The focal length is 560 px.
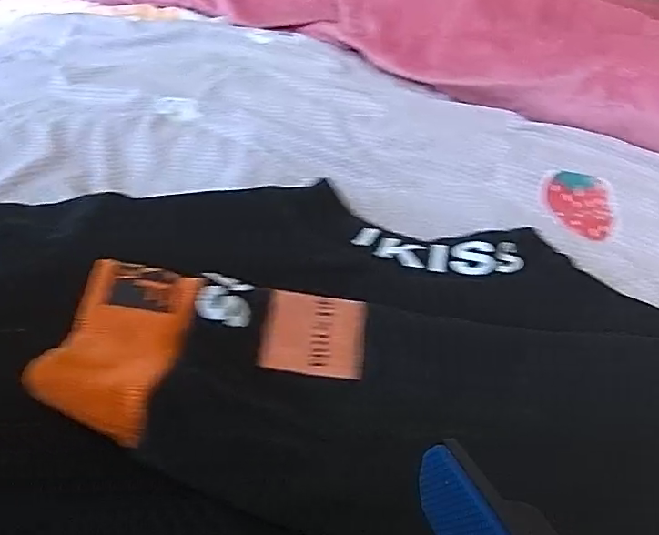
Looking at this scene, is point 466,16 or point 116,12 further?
point 116,12

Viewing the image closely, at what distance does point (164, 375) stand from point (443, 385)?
113 mm

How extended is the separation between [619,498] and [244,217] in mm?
226

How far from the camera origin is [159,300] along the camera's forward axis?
235 mm

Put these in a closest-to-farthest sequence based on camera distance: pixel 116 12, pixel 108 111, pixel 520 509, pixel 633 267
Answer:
pixel 520 509, pixel 633 267, pixel 108 111, pixel 116 12

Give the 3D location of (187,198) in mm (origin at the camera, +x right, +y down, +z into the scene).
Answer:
(-79, -39, 304)

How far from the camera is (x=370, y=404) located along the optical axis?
0.702 ft

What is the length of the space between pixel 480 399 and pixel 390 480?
0.191 feet

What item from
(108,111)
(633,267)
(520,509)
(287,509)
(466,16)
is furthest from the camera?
(466,16)

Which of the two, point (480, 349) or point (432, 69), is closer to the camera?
point (480, 349)

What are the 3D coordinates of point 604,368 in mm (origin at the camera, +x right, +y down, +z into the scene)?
(133, 44, 239)

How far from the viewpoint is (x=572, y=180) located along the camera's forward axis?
383 mm

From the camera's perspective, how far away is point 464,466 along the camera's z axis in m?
0.102

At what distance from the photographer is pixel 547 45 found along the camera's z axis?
0.448 m

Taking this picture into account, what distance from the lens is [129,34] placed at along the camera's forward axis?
54.5 cm

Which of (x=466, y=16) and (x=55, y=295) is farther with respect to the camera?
(x=466, y=16)

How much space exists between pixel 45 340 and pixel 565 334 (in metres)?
0.240

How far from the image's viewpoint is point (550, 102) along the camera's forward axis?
0.454m

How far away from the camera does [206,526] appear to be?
6.46 inches

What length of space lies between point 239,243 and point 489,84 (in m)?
0.310

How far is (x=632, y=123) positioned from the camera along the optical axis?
436 millimetres

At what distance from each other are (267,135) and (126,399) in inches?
9.90

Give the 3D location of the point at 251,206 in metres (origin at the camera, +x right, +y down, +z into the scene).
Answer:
(-0.042, -0.033, 0.300)
